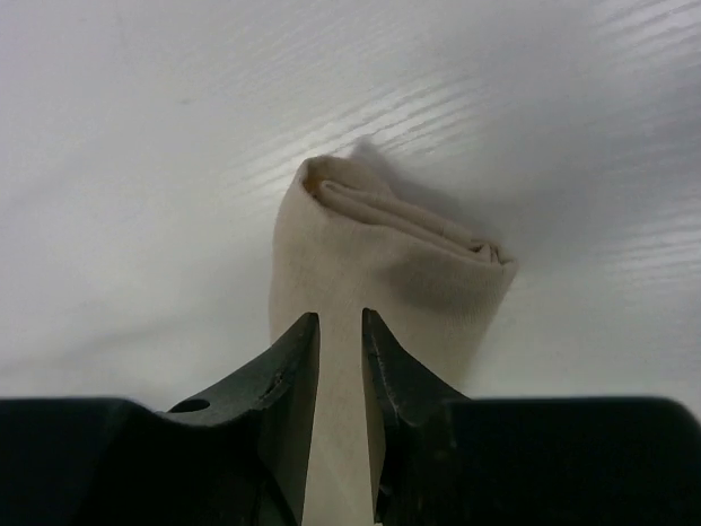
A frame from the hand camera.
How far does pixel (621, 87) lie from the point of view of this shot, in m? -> It's about 0.130 m away.
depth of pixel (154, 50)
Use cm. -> Its depth is about 18.6 cm.
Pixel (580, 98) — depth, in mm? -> 135 mm from the camera.
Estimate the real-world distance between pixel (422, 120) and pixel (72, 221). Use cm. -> They're about 20.0 cm apart.
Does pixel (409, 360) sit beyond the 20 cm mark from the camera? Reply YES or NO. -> NO.
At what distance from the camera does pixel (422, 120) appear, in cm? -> Estimated at 15.5 cm.
